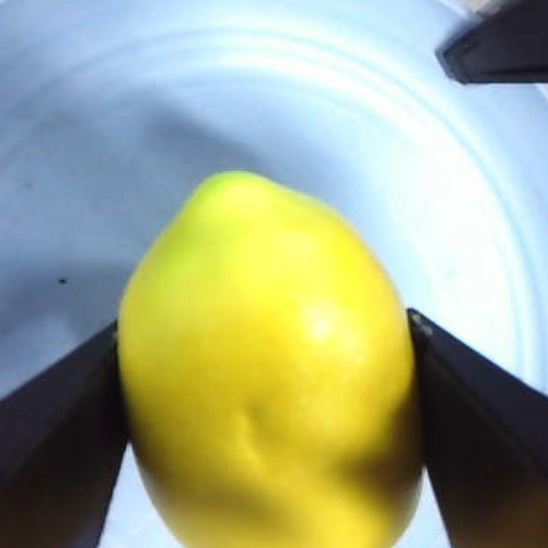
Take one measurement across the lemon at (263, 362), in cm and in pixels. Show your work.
Actual size ~ 4.9 cm
Opposite edges: (120, 373), (413, 351)
Apparent size = sqrt((413 - 120)**2 + (373 - 351)**2) = 294 px
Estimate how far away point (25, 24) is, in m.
0.17
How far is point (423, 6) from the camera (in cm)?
19.7
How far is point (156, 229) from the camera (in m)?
0.21
